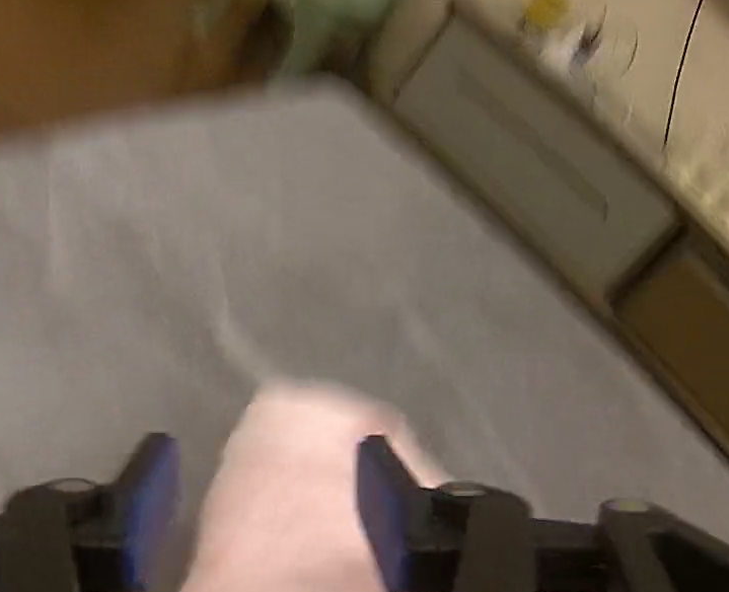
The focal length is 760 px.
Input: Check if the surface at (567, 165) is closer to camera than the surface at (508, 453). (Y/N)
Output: N
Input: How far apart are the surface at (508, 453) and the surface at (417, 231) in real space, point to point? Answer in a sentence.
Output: The Euclidean distance from the surface at (508, 453) to the surface at (417, 231) measures 18.4 centimeters.
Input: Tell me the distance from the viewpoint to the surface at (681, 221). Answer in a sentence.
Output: In camera coordinates, the surface at (681, 221) has a depth of 136.2 centimeters.
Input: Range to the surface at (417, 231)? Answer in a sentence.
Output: From where the picture was taken, the surface at (417, 231) is about 54.5 centimeters away.
